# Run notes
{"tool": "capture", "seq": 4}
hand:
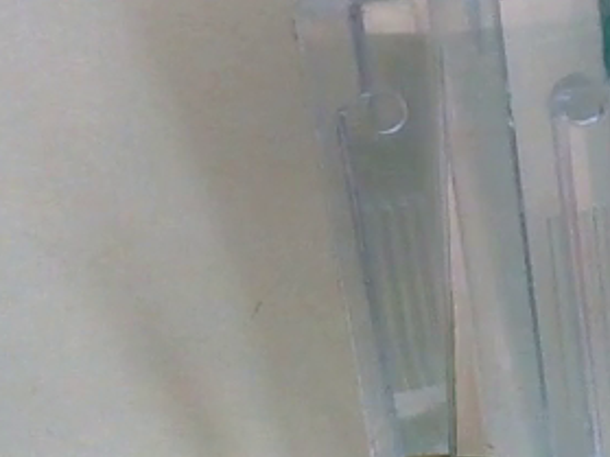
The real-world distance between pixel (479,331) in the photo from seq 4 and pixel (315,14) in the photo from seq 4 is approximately 0.055 metres.
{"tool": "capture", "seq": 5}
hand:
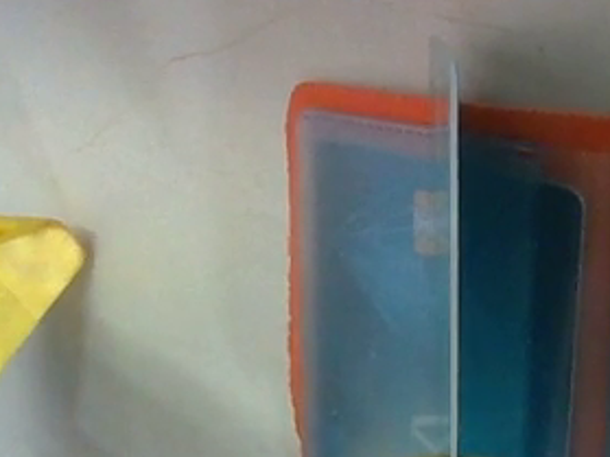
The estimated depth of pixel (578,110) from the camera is 0.122 metres.
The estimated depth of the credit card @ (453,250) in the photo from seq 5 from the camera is 0.132 metres.
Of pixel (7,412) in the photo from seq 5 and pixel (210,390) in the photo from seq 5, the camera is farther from pixel (7,412) in the photo from seq 5.
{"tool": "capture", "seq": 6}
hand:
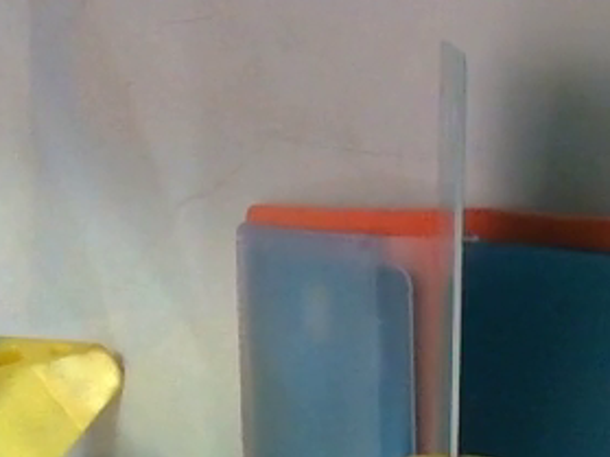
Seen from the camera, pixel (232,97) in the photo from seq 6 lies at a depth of 0.211 metres.
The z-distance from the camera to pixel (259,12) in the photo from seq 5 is 0.165 metres.
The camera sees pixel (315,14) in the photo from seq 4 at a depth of 0.128 metres.
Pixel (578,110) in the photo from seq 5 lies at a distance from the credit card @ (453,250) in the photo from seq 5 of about 0.029 metres.
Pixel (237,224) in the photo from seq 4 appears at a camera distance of 0.136 metres.
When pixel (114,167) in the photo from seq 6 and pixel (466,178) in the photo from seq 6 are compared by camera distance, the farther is pixel (114,167) in the photo from seq 6.
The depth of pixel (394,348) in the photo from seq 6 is 0.148 metres.
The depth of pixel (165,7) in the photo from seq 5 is 0.186 metres.
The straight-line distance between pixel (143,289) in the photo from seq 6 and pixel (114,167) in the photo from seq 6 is 0.040 metres.
